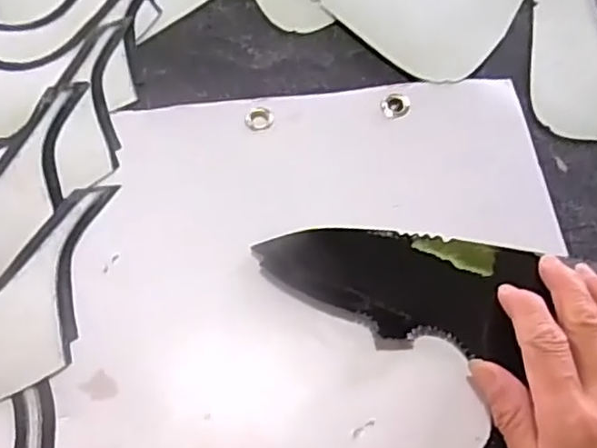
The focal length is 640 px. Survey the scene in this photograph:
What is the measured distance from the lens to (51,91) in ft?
1.255

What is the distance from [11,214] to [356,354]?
7.63 inches

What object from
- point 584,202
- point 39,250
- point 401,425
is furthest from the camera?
point 584,202

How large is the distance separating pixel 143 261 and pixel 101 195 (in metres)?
0.047

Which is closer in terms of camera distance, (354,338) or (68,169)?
(354,338)

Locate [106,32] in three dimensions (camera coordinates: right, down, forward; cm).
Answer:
(-11.8, -11.3, 41.7)

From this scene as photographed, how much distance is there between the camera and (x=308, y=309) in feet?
1.062

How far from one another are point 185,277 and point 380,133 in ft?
0.464

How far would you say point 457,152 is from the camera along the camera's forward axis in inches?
15.17

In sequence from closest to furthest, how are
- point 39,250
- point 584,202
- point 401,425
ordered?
point 401,425
point 39,250
point 584,202

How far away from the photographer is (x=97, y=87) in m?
0.394

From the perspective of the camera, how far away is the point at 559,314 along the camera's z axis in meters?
0.307

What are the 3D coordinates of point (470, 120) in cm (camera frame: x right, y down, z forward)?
(10.0, -5.7, 39.7)

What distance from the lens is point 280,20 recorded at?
437 mm

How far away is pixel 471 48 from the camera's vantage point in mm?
425

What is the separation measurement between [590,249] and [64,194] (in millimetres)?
283

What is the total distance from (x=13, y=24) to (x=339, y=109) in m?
0.209

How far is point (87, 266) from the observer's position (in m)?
0.331

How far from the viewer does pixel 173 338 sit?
31.3cm

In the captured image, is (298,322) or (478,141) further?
(478,141)

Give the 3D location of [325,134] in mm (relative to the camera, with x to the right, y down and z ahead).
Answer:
(15, -48, 384)
